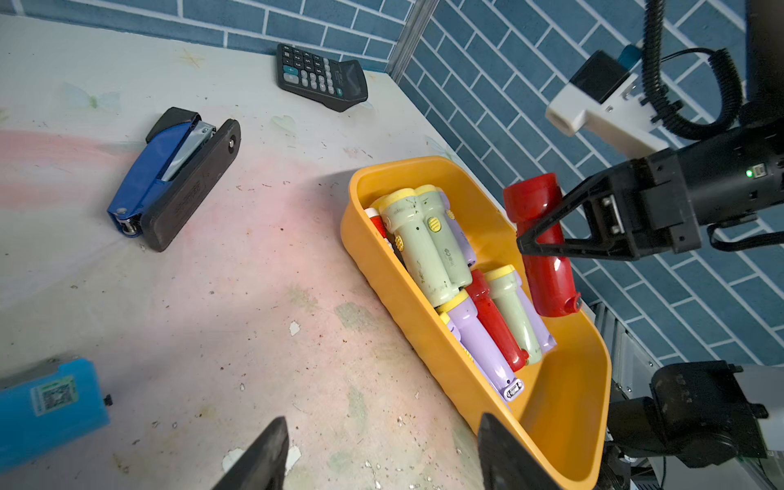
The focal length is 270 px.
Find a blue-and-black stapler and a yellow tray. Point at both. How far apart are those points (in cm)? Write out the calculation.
Blue-and-black stapler: at (189, 154), depth ≈ 25.6 cm
Yellow tray: at (556, 419), depth ≈ 31.8 cm
Gap across the image ≈ 46.5 cm
Depth gap = 31.8 − 25.6 = 6.2 cm
Straight-line distance = √(gap across the image² + depth gap²) = √(46.5² + 6.2²) = 46.9 cm
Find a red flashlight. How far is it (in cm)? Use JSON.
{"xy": [532, 196], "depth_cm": 24.1}
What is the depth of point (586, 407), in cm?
31.0
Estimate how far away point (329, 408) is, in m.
0.231
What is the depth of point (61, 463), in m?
0.150
